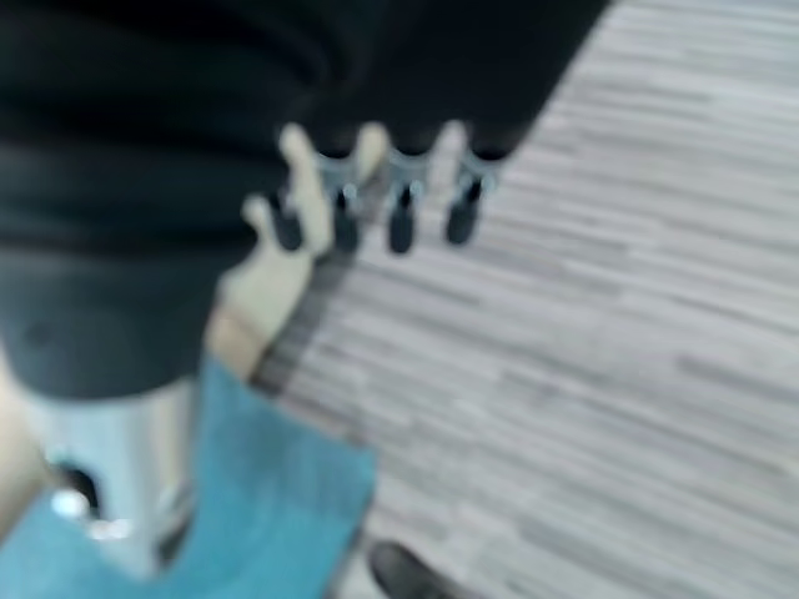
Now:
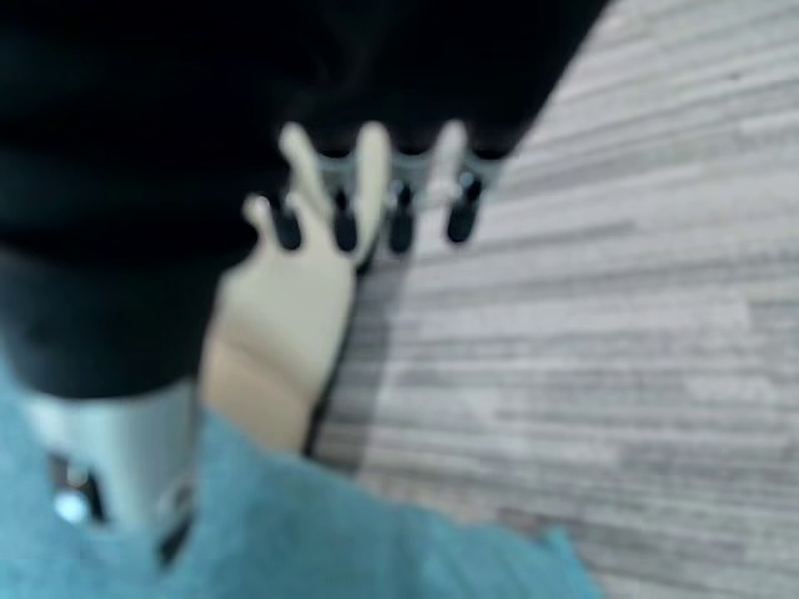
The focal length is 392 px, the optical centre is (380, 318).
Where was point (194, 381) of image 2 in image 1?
on the gripper
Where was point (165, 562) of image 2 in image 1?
on the gripper
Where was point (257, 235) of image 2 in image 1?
on the gripper
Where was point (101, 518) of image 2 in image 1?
on the gripper
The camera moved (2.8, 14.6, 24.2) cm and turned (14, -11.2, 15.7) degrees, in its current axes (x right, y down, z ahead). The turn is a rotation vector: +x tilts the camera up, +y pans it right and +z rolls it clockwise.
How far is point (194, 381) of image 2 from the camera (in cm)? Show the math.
Same point in image 1: it moves with the camera, so can't triangulate
Depth by eye ≈ 8.4 cm
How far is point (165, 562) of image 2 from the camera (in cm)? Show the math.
Same point in image 1: it moves with the camera, so can't triangulate
Depth by eye ≈ 12.5 cm
